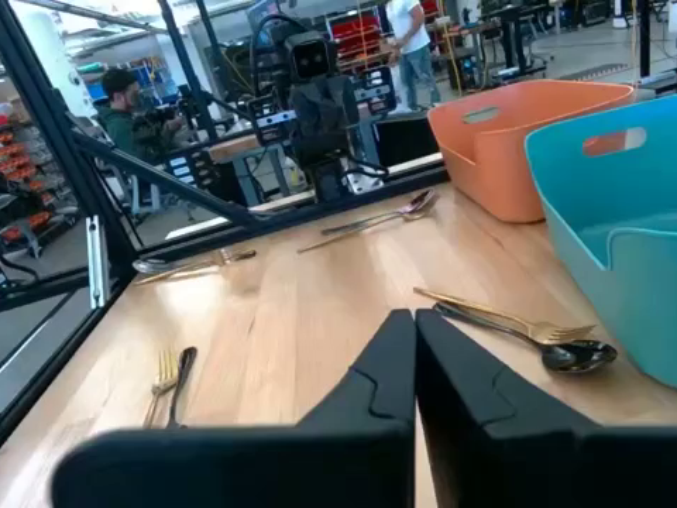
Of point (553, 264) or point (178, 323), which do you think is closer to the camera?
point (553, 264)

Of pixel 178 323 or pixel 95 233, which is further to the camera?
pixel 95 233

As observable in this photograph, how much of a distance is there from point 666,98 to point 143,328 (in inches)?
24.22

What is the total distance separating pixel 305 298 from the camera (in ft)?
1.719

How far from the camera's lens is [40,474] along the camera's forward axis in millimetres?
383

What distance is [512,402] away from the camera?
6.2cm

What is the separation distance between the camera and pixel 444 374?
7.8cm

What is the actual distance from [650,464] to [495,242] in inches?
19.54

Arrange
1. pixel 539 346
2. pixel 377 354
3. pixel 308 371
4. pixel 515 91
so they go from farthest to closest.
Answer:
pixel 515 91
pixel 308 371
pixel 539 346
pixel 377 354

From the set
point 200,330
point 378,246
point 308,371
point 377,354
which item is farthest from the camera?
point 378,246

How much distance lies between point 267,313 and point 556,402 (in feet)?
1.548

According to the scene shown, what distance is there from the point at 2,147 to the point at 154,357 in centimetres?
395.7

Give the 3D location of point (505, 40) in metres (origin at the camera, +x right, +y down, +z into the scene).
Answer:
(1.666, -2.125, 4.483)

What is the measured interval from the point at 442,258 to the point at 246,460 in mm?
487

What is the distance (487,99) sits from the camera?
2.256 ft

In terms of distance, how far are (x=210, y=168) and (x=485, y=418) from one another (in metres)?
2.040

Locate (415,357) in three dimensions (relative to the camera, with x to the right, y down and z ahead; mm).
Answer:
(13, 18, 79)

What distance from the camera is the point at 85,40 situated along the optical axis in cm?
373.3

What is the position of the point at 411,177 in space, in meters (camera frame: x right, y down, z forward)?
(0.119, -0.124, 0.747)

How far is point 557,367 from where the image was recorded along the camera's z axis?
12.06 inches

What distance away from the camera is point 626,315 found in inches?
10.78

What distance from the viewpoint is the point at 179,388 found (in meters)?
0.435

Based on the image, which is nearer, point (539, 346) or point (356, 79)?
point (539, 346)
